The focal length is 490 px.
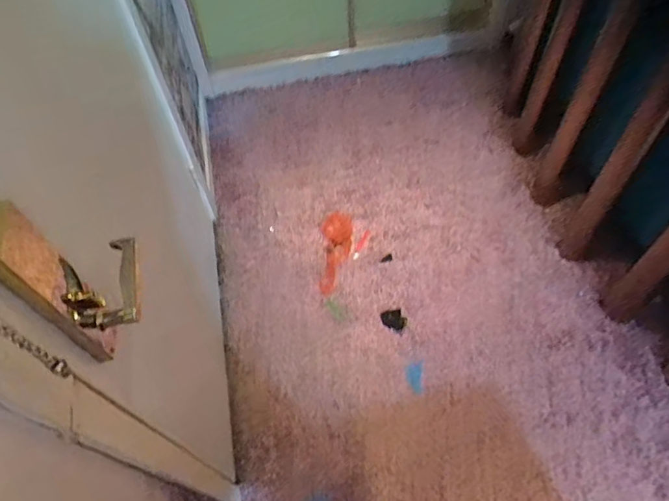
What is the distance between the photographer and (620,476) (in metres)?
1.30

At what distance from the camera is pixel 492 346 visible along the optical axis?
1.52 m

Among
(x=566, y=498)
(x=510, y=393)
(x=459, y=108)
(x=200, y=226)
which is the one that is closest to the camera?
(x=566, y=498)

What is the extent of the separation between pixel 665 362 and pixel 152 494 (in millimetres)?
1422

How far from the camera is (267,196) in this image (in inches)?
73.62

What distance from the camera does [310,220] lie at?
1.81m

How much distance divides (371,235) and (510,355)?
23.97 inches

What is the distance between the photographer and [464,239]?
170.9 cm

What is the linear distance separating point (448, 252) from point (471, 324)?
27.1cm

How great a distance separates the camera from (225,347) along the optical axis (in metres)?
1.55

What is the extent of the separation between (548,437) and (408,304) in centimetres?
55.1

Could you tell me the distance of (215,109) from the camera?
2.20m

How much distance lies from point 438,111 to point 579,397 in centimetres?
122.1

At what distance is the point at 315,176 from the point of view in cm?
192.1

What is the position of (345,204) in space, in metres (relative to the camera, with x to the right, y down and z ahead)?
(0.043, -0.175, 1.858)

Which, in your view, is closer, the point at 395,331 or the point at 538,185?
the point at 395,331

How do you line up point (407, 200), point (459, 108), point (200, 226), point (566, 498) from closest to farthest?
point (566, 498) < point (200, 226) < point (407, 200) < point (459, 108)

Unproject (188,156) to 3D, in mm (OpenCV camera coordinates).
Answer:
(-470, -301, 1560)

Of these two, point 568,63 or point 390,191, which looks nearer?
point 568,63

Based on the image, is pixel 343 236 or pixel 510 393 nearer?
pixel 510 393

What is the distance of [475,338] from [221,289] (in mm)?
852

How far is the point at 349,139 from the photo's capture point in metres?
2.09

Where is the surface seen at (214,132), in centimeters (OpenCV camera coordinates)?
(-54.4, -53.5, 219.5)
